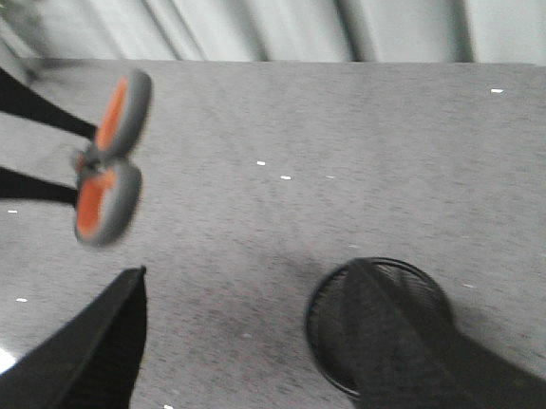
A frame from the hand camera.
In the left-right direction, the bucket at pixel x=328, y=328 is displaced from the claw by 6 cm right.
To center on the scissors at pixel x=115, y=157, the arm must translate left.
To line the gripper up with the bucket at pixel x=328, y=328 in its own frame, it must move 14 cm down.
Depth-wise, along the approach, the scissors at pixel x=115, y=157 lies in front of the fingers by 11 cm.
